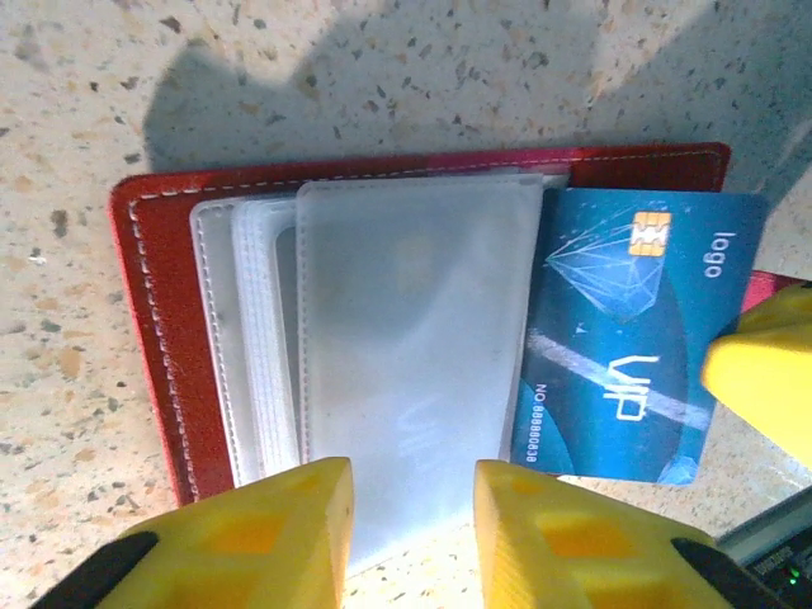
The left/right displacement of the red card holder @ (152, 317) relative to the tool tip is 2 inches to the left.
The left/right displacement of the blue credit card relative to the tool tip is 2 inches to the right.
The z-distance from the camera to the blue credit card is 5 inches.
